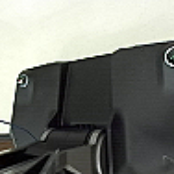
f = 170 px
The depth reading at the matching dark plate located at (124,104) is 18.1 inches.
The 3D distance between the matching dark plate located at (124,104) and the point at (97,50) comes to 18.2 inches.
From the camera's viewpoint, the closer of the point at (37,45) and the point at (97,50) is the point at (97,50).
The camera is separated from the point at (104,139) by 16.1 inches.
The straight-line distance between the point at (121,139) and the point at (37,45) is 32.4 inches.
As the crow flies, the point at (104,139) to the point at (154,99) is 6.5 inches.
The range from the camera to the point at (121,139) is 17.4 inches.
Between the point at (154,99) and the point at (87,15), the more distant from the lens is the point at (87,15).
